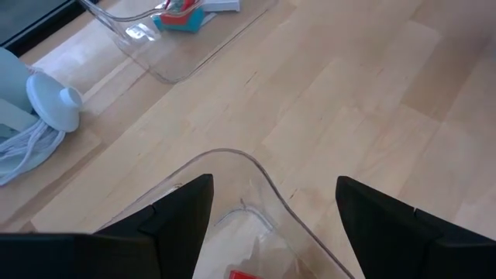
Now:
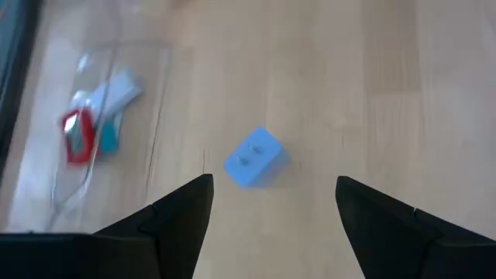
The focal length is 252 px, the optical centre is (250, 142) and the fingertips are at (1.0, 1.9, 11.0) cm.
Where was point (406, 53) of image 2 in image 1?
[446, 92]
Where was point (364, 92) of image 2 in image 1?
[401, 98]
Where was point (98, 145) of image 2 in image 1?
[187, 14]
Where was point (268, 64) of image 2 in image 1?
[341, 45]
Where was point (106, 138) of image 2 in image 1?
[195, 17]
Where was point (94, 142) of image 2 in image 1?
[186, 10]
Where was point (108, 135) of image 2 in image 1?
[197, 16]
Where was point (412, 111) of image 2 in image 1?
[426, 130]
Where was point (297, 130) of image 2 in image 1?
[333, 97]
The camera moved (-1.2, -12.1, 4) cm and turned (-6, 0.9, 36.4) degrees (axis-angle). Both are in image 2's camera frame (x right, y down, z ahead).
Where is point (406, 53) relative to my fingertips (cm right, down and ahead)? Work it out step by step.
In image 1: (446, 92)
Lens distortion: small
Without the rotation = (446, 92) rotated by (6, -0.9, -36.4) degrees = (371, -45)
Parallax in y = -45 − 53 = -98 px
Pixels from centre = -45 − 142 = -187 px
Depth = (focal length × move down − pixels from centre × move ahead) / parallax = (252 × (-12.1) − (-187) × 4) / (-98) = (-3049.2 − (-748)) / (-98) = -2301.2 / (-98) = 23.5 cm
Right of the camera ≈ 14.8 cm
Down from the camera ≈ -8.3 cm
From the fingertips = (right, down, depth) − fingertips = (14.8, -8.3, 23.5) − (1.0, 1.9, 11.0) = (13.8, -10.2, 12.5) cm
Would the fingertips close on that exact spot? no
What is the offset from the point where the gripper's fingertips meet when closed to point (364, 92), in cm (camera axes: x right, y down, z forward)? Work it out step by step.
In image 1: (401, 98)
Lens distortion: small
Without the rotation = (401, 98) rotated by (6, -0.9, -36.4) degrees = (337, -11)
Parallax in y = -11 − 92 = -103 px
Pixels from centre = -11 − 142 = -153 px
Depth = (focal length × move down − pixels from centre × move ahead) / parallax = (252 × (-12.1) − (-153) × 4) / (-103) = (-3049.2 − (-612)) / (-103) = -2437.2 / (-103) = 23.7 cm
Right of the camera = (x − centre x) × depth / focal length = (364 − 250) × 23.7 / 252 = 10.7 cm
Down from the camera = (y − centre y) × depth / focal length = (92 − 142) × 23.7 / 252 = -4.7 cm
From the fingertips = (right, down, depth) − fingertips = (10.7, -4.7, 23.7) − (1.0, 1.9, 11.0) = (9.7, -6.6, 12.7) cm
Would the fingertips close on that exact spot? no
